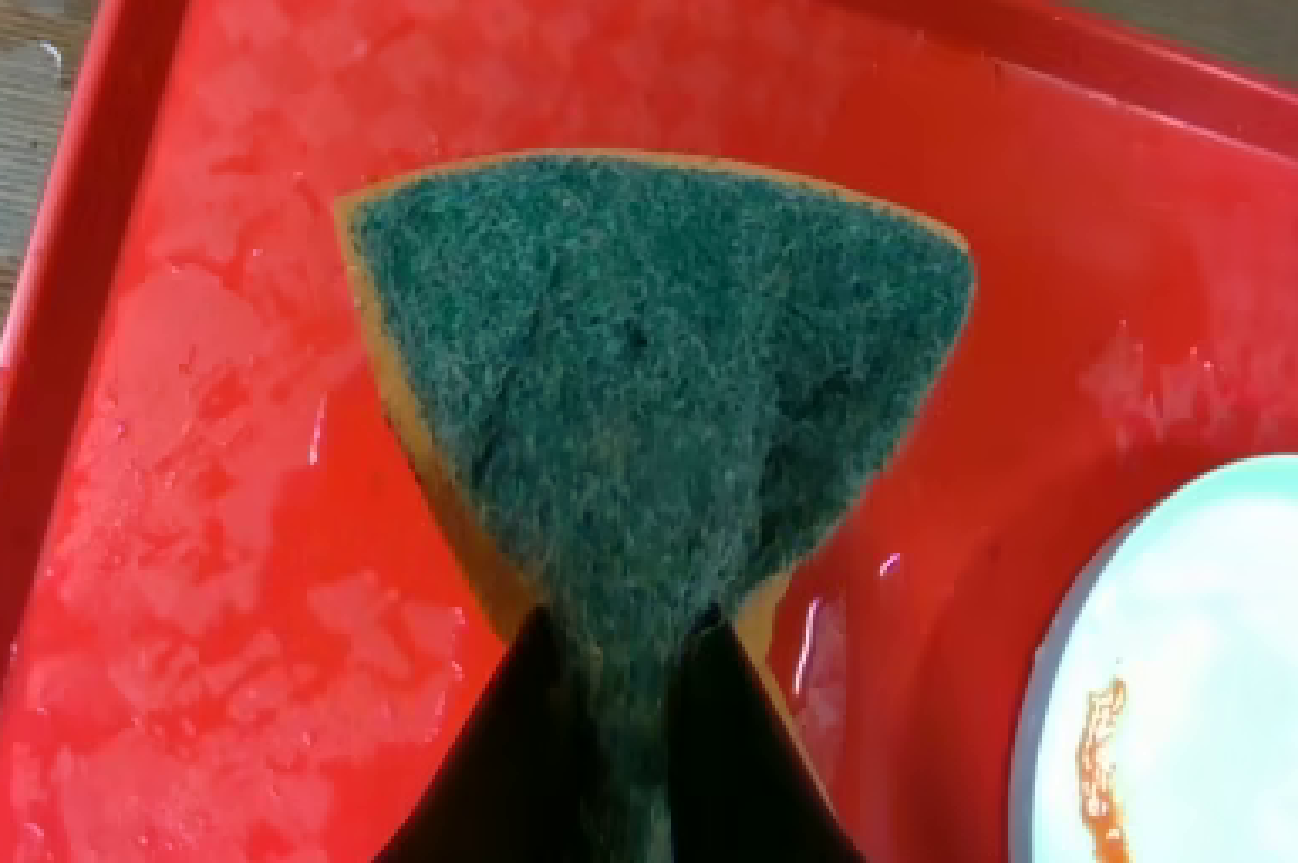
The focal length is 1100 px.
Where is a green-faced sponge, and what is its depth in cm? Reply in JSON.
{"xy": [665, 321], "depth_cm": 9.4}
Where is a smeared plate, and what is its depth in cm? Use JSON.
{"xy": [1292, 709], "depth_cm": 29.4}
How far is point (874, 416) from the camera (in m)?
0.096
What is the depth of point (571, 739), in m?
0.080
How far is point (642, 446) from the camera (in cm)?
9.0
